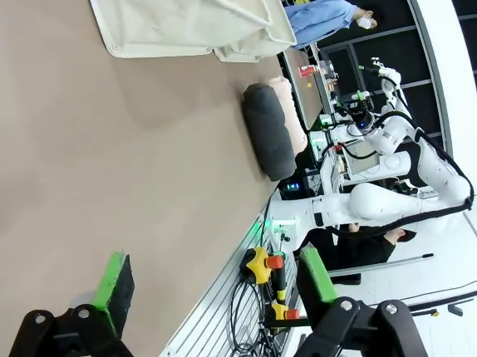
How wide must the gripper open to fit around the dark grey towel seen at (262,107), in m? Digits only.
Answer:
0.078
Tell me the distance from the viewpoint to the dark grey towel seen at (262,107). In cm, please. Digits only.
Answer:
60.2
